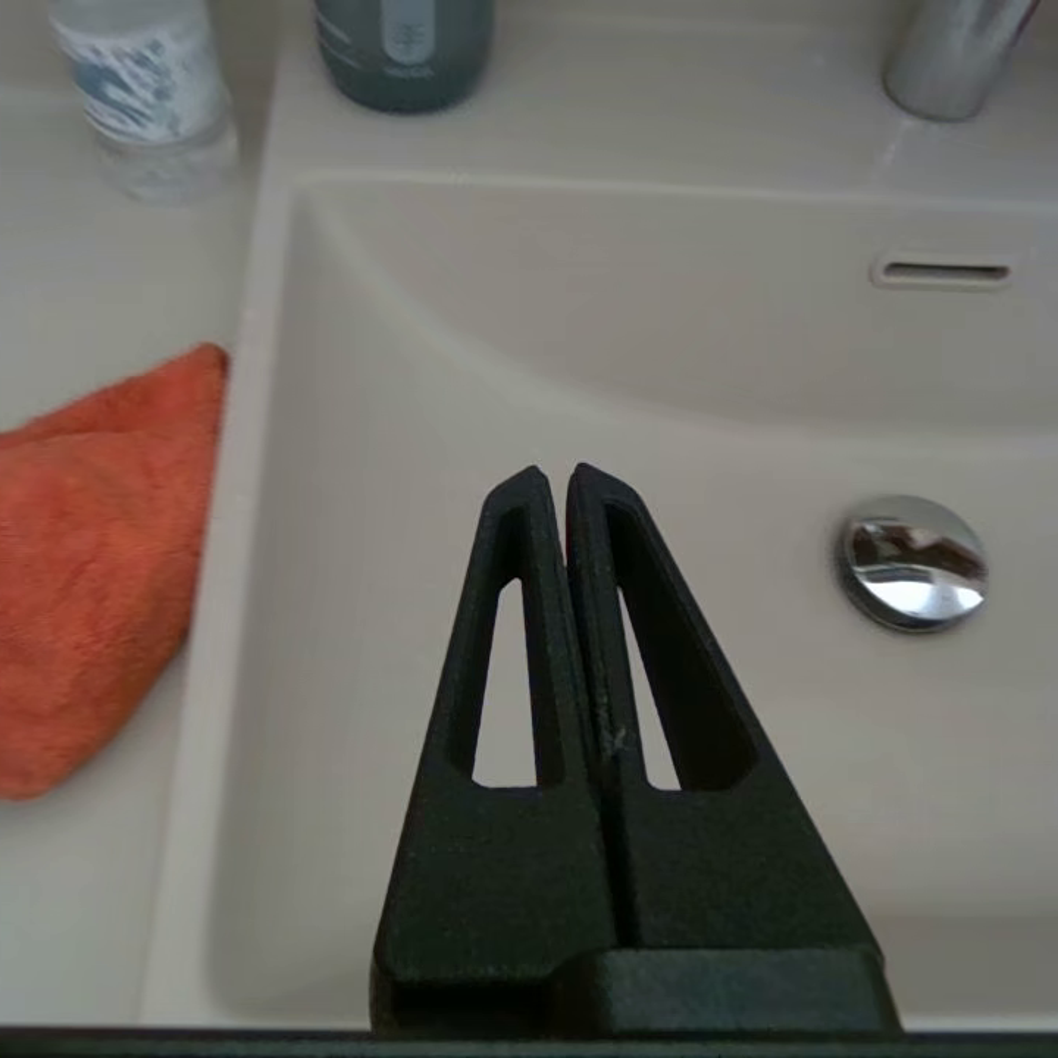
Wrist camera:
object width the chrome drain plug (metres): 0.07
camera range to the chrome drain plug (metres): 0.44
